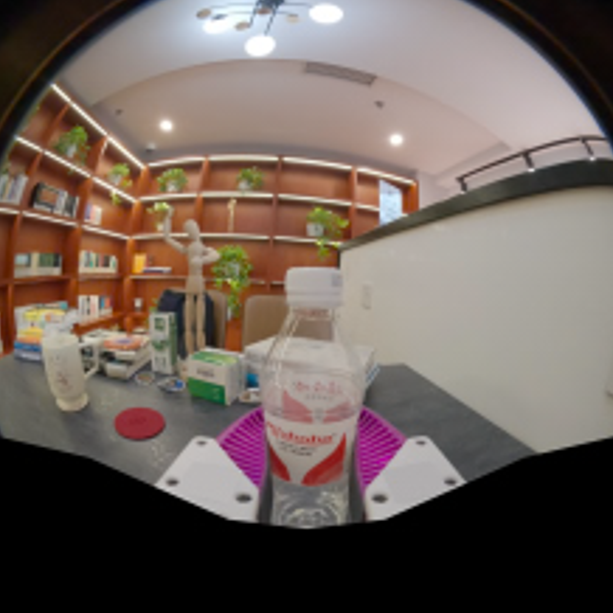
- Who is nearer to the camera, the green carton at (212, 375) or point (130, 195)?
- Looks like the green carton at (212, 375).
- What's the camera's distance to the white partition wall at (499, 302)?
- It's 32.4 cm away.
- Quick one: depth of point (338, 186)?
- Maybe 247.5 cm.
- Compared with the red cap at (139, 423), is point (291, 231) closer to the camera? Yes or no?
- no
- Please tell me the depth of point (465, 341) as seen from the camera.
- Roughly 41.6 cm.
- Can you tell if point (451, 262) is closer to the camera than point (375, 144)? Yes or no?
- yes
